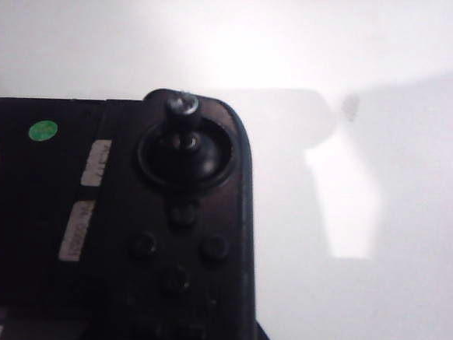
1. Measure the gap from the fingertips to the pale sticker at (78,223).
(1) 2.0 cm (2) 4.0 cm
(2)
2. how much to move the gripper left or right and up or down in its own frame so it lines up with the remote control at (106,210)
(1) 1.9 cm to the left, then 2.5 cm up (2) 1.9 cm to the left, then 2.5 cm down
(1)
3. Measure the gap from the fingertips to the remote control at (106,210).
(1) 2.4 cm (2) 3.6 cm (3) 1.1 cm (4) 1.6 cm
(2)
